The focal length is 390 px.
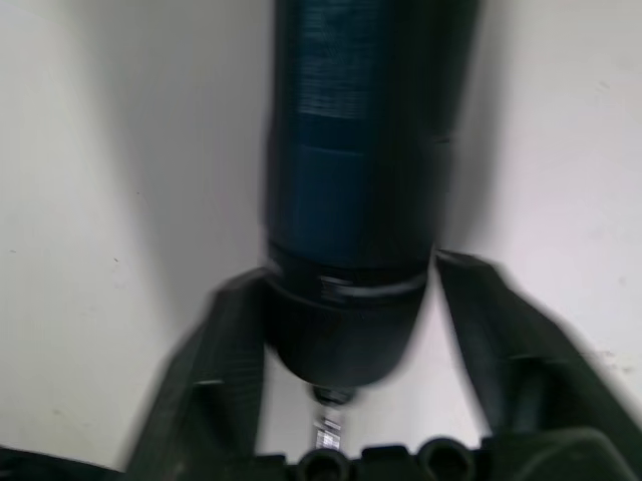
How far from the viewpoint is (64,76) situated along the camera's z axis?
0.121m

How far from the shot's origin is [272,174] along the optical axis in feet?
0.267

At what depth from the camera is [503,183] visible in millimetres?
109

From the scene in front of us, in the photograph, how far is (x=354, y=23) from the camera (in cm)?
6.3

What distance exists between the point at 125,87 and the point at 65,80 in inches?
0.84

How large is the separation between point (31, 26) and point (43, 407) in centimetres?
17.9

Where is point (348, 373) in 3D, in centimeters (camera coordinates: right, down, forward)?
(0.7, 3.2, 9.1)

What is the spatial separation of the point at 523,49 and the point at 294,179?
6.8 centimetres

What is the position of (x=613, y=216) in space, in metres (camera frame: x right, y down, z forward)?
(0.082, -0.005, 0.108)

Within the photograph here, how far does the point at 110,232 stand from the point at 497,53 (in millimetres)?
136

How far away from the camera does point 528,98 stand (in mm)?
100

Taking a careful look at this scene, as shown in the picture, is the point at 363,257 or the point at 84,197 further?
the point at 84,197

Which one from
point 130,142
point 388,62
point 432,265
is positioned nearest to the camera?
point 388,62

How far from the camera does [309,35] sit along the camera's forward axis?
0.217ft

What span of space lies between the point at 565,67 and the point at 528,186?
31 millimetres

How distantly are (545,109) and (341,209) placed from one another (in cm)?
6.6

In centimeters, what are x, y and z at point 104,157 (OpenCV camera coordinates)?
(-7.2, -2.6, 13.0)

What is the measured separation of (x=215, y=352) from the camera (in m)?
0.069

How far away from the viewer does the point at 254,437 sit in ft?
0.248

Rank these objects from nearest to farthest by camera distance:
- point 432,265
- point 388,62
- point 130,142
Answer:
point 388,62
point 432,265
point 130,142

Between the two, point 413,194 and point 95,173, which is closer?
point 413,194

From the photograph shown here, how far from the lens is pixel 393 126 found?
0.070 m

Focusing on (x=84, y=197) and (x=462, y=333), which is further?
(x=84, y=197)
